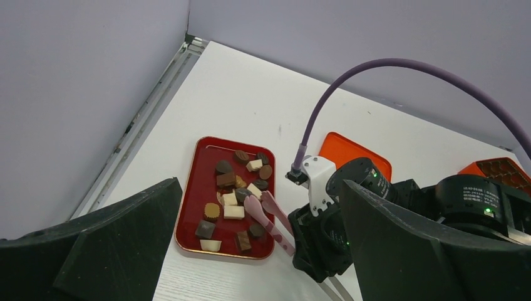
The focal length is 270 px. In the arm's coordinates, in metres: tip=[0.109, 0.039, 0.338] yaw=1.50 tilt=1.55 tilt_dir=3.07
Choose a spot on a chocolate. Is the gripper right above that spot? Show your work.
Chocolate: at (266, 170)
Going straight down, the gripper lands at: (205, 296)
Error right in the picture ≈ 0.086 m
Error up in the picture ≈ 0.236 m
Picture right, in the arm's axes = (cos(yaw), sin(yaw)) = (cos(1.50), sin(1.50)) = (0.071, 0.997)
Picture up, in the arm's axes = (-sin(yaw), cos(yaw)) = (-0.997, 0.071)
Move = error right × picture right + error up × picture up = 0.086 × (0.071, 0.997) + 0.236 × (-0.997, 0.071) = (-0.229, 0.102) m
Target = tip + move = (0.109, 0.039) + (-0.229, 0.102) = (-0.120, 0.141) m
Length of the move = √((-0.229)² + 0.102²) = 0.251 m
Lined up (within 0.02 m)? 0.251 ≥ 0.02, so no
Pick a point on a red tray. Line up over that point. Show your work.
Red tray: at (215, 148)
Going straight down, the gripper lands at: (205, 296)
Error right in the picture ≈ -0.024 m (as if seen from straight overhead; perspective puts the point's pixel right of the landing spot)
Error up in the picture ≈ 0.279 m
Picture right, in the arm's axes = (cos(yaw), sin(yaw)) = (cos(1.50), sin(1.50)) = (0.071, 0.997)
Picture up, in the arm's axes = (-sin(yaw), cos(yaw)) = (-0.997, 0.071)
Move = error right × picture right + error up × picture up = -0.024 × (0.071, 0.997) + 0.279 × (-0.997, 0.071) = (-0.280, -0.004) m
Target = tip + move = (0.109, 0.039) + (-0.280, -0.004) = (-0.171, 0.035) m
Length of the move = √((-0.280)² + (-0.004)²) = 0.280 m
Lined up before the move (within 0.02 m)? 0.280 ≥ 0.02, so no
